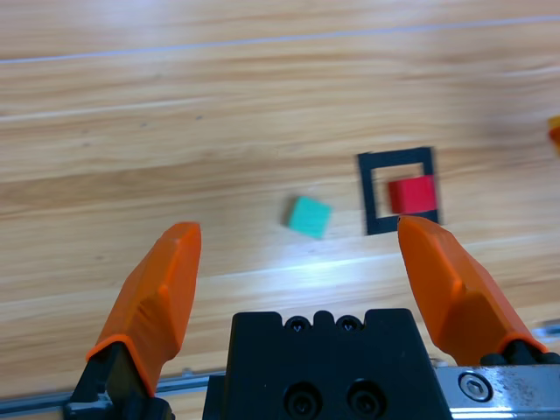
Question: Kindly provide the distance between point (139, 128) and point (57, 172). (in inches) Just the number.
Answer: 4.4

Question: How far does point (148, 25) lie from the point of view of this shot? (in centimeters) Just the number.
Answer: 42.0

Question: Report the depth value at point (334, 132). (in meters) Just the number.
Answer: 0.433

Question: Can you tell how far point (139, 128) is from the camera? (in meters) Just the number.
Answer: 0.417

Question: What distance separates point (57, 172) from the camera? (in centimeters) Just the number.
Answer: 41.0

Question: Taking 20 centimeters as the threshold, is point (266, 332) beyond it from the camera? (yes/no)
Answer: No

